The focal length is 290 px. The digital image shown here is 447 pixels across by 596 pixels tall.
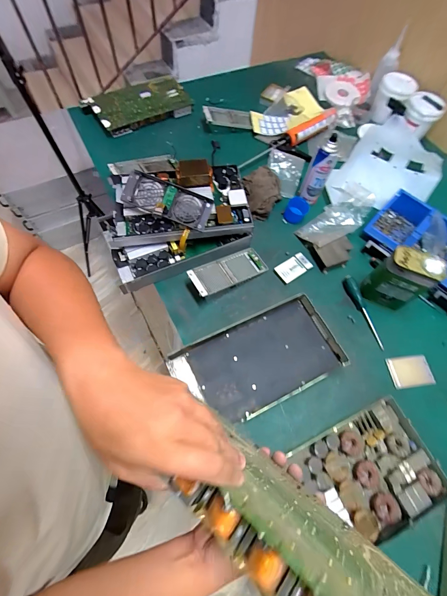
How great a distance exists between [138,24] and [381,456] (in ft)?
8.154

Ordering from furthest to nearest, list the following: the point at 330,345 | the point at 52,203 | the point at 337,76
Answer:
the point at 52,203
the point at 337,76
the point at 330,345

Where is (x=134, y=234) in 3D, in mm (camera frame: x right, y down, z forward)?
(-239, -171, 773)

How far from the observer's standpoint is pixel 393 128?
105.1 centimetres

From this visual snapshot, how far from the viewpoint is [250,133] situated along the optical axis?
1067 mm

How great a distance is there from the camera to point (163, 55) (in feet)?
5.525

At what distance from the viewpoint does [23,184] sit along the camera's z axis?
4.868 ft

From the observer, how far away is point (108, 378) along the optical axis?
0.241 metres

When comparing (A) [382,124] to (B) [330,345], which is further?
(A) [382,124]

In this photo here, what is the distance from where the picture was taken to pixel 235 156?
1.117 m

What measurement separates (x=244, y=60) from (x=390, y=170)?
134.0 cm

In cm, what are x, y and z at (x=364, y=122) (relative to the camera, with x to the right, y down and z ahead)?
(55.8, -69.3, 114.3)

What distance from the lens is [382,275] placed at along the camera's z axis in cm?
71.0

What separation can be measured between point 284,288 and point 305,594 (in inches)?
25.55

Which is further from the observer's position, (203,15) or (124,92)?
(203,15)

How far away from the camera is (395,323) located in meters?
0.789

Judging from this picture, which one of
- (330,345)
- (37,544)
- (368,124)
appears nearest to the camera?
(37,544)

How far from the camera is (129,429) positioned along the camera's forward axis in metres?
0.214

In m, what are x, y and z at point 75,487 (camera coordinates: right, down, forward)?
(-0.164, 0.210, 0.312)

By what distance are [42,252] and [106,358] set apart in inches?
6.80

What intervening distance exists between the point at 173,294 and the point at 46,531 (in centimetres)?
56.6

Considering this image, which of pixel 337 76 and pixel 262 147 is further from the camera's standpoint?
pixel 337 76

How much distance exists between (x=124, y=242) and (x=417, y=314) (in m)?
0.824
